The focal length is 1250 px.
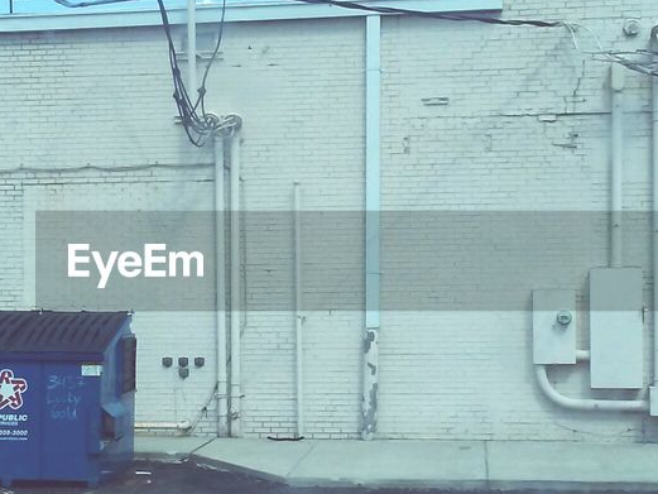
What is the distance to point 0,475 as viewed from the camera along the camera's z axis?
10.7 metres

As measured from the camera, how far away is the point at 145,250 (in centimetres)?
1352

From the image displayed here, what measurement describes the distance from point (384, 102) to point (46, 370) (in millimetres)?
4712

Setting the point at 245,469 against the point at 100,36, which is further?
the point at 100,36

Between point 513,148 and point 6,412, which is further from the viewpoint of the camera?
point 513,148

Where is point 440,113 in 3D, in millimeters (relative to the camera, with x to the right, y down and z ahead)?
(1158, -1400, 13191)

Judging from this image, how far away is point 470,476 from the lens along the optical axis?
35.4 ft

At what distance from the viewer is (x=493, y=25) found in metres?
13.2

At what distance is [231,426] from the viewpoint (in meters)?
13.3

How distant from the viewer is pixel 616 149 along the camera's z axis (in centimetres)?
1296

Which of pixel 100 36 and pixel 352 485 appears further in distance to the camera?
pixel 100 36

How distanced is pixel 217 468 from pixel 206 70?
437 centimetres

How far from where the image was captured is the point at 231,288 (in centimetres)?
1334

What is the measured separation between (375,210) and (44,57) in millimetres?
3986

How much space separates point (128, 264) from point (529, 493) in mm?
5259

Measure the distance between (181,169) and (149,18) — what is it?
5.42ft

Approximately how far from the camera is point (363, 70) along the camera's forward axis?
13.3 meters

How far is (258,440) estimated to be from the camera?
42.9 feet

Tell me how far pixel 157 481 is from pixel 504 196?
187 inches

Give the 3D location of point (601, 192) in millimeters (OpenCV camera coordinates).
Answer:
(2807, -559, 13063)

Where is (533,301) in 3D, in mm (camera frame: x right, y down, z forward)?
(2098, 559, 12983)
